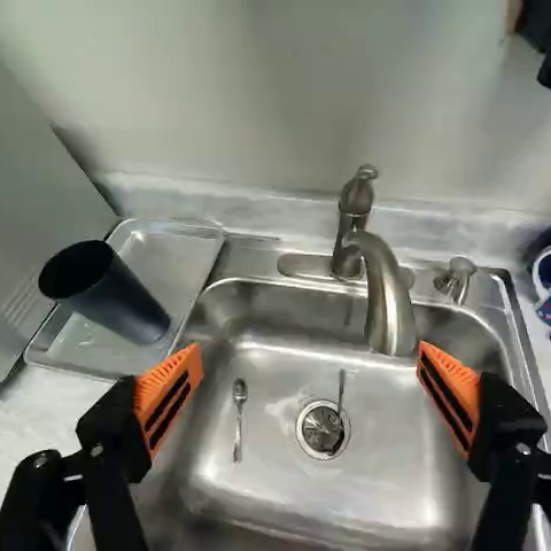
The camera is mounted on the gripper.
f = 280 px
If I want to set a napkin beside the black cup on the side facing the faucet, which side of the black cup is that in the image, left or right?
Right
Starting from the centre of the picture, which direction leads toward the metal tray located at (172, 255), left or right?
Left
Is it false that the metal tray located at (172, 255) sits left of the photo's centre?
No
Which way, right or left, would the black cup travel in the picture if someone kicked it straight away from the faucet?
Left
